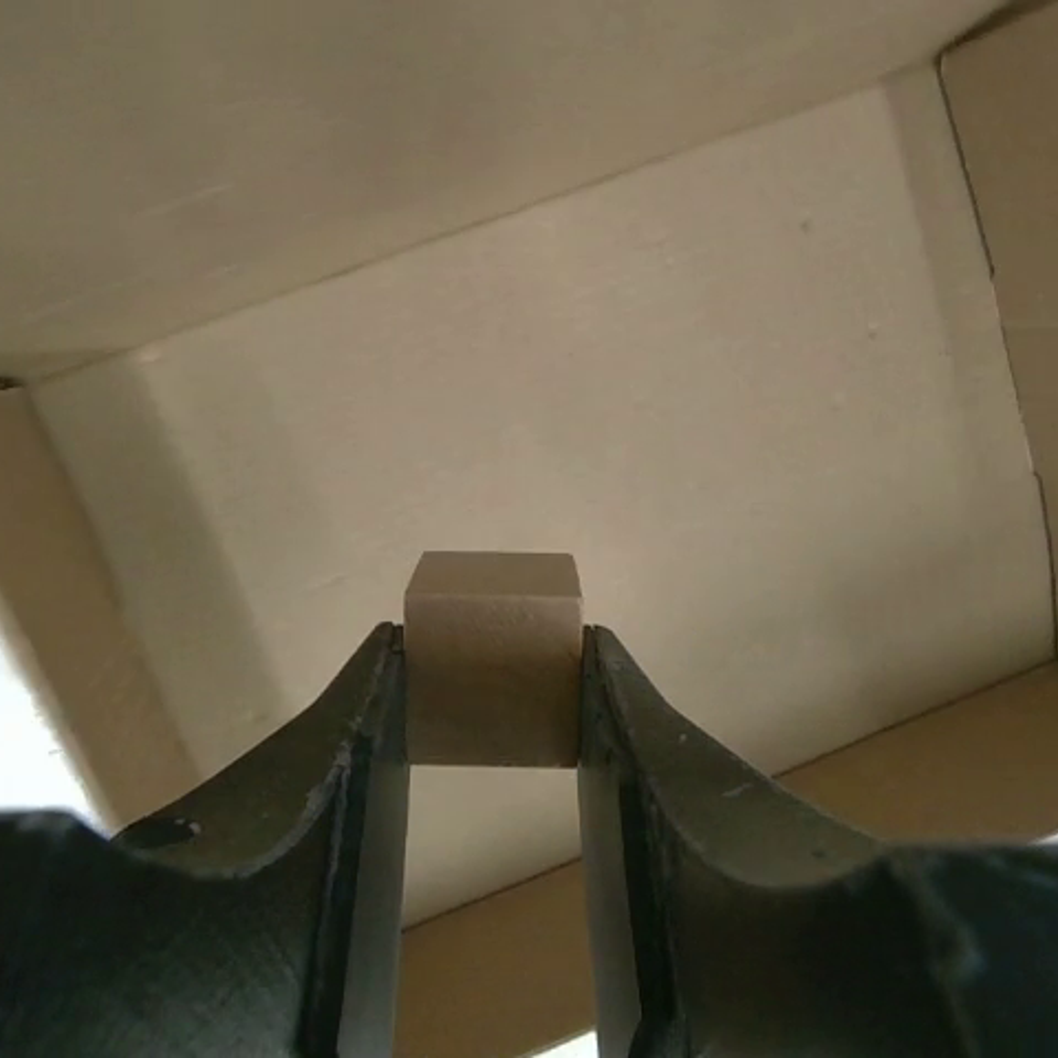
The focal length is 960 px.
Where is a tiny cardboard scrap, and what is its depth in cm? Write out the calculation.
Position in the image: (490, 605)
Opposite edges: (406, 659), (580, 659)
Apparent size = 580 - 406 = 174 px
Actual size ~ 2.4 cm
Depth = focal length * actual size / apparent size = 960 * 2.4 / 174 = 13.2 cm
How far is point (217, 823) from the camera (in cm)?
7.5
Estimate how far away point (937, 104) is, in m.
0.249
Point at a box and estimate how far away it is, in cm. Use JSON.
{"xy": [677, 292], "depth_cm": 25.0}
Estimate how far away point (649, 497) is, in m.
0.259
